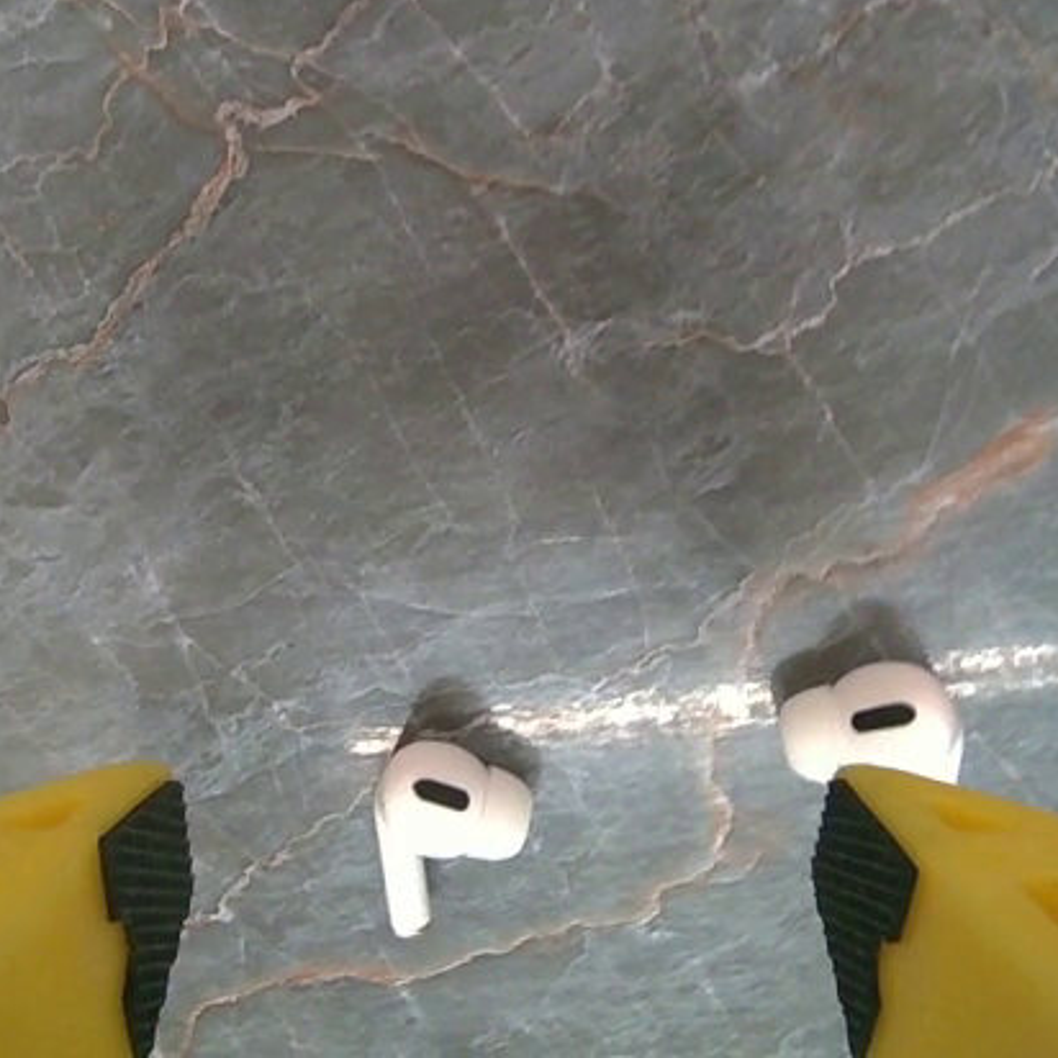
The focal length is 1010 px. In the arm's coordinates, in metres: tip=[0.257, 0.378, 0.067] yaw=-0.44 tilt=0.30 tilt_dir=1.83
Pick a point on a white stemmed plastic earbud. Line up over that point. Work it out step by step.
White stemmed plastic earbud: pixel (445, 807)
Where the gripper would land: (568, 607)
Offset right in the image: about -0.015 m
Offset up in the image: about -0.025 m
Image right, in the arm's axes = (cos(yaw), sin(yaw)) = (cos(-0.44), sin(-0.44)) = (0.905, -0.426)
Image up, in the arm's axes = (-sin(yaw), cos(yaw)) = (0.426, 0.905)
Move = offset right * image right + offset up * image up = -0.015 * (0.905, -0.426) + (-0.025) * (0.426, 0.905) = (-0.024, -0.016) m
Goal = tip + move = (0.257, 0.378) + (-0.024, -0.016) = (0.233, 0.362) m
Length of the move = sqrt((-0.024)^2 + (-0.016)^2) = 0.029 m
Lined up already (within 0.02 m)? 0.029 >= 0.02, so no
